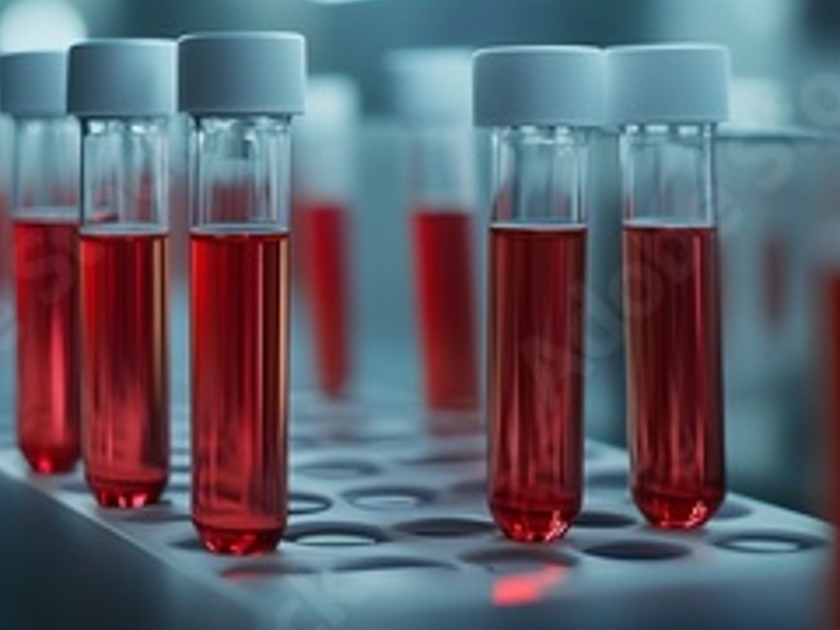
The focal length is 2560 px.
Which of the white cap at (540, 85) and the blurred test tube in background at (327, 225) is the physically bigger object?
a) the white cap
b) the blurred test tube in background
b
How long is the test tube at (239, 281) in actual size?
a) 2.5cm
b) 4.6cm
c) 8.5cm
c
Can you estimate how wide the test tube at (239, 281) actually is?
1.6cm
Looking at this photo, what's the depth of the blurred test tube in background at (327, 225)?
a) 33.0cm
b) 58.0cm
b
